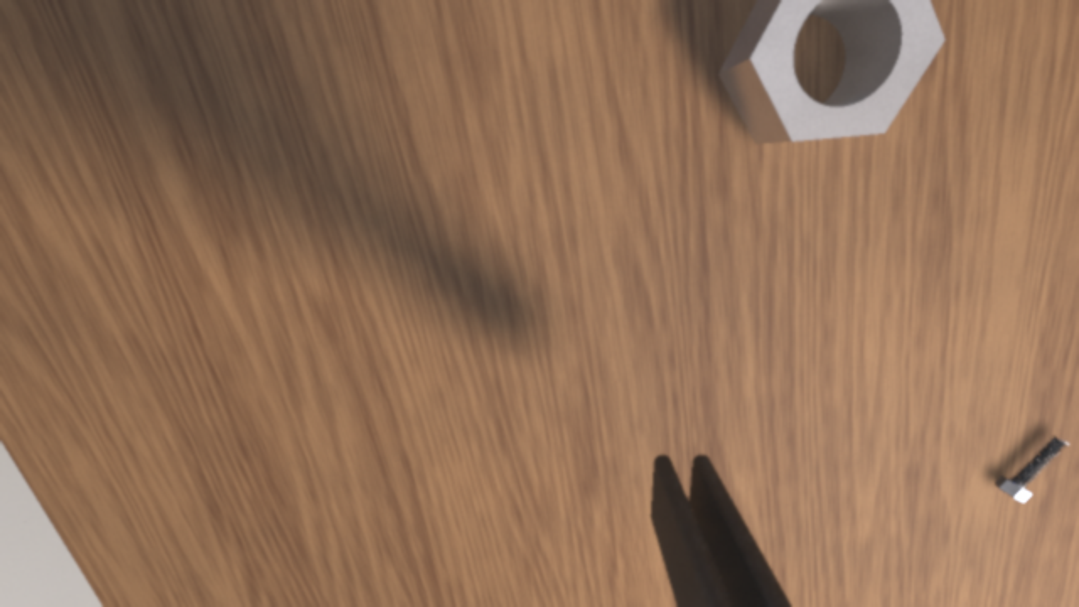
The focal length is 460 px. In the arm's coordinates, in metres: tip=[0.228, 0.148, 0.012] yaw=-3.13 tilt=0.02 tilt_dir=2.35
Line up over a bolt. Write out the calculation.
Bolt: pixel (1029, 471)
Spot straight below the gripper: (642, 403)
Offset right in the image ≈ 0.112 m
Offset up in the image ≈ -0.021 m
Image right, in the arm's axes = (cos(yaw), sin(yaw)) = (cos(-3.13), sin(-3.13)) = (-1.000, -0.012)
Image up, in the arm's axes = (-sin(yaw), cos(yaw)) = (0.012, -1.000)
Move = offset right × image right + offset up × image up = 0.112 × (-1.000, -0.012) + (-0.021) × (0.012, -1.000) = (-0.112, 0.020) m
Goal = tip + move = (0.228, 0.148) + (-0.112, 0.020) = (0.116, 0.168) m
Length of the move = √((-0.112)² + 0.020²) = 0.114 m
Lined up to begin with (within 0.02 m)? 0.114 ≥ 0.02, so no
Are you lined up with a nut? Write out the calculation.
Nut: pixel (867, 78)
Spot straight below the gripper: (642, 403)
Offset right in the image ≈ 0.041 m
Offset up in the image ≈ 0.082 m
Image right, in the arm's axes = (cos(yaw), sin(yaw)) = (cos(-3.13), sin(-3.13)) = (-1.000, -0.012)
Image up, in the arm's axes = (-sin(yaw), cos(yaw)) = (0.012, -1.000)
Move = offset right × image right + offset up × image up = 0.041 × (-1.000, -0.012) + 0.082 × (0.012, -1.000) = (-0.040, -0.082) m
Goal = tip + move = (0.228, 0.148) + (-0.040, -0.082) = (0.188, 0.066) m
Length of the move = √((-0.040)² + (-0.082)²) = 0.091 m
Lined up (within 0.02 m)? 0.091 ≥ 0.02, so no
